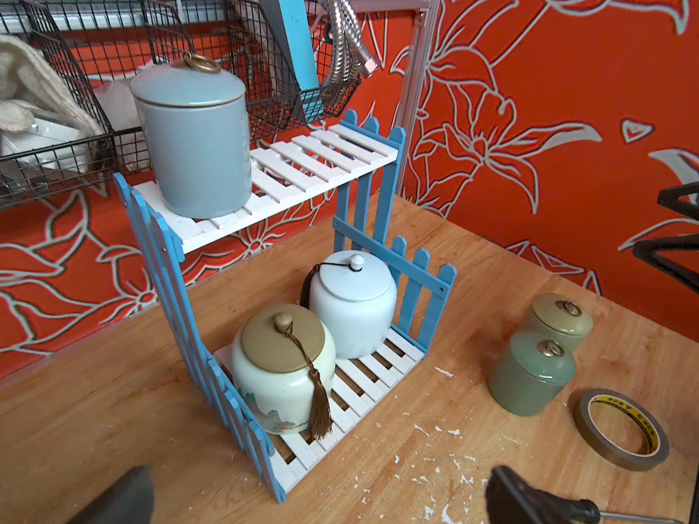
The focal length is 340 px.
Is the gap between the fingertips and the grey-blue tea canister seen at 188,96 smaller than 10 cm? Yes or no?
No
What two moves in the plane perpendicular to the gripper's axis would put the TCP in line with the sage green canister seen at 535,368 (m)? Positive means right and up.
(+0.274, -0.182)
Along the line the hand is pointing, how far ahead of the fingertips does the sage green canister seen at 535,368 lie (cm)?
27.1
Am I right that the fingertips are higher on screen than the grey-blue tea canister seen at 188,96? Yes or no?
No
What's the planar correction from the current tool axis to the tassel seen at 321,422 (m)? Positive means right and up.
(+0.007, -0.218)
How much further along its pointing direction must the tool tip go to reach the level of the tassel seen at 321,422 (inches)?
8.8
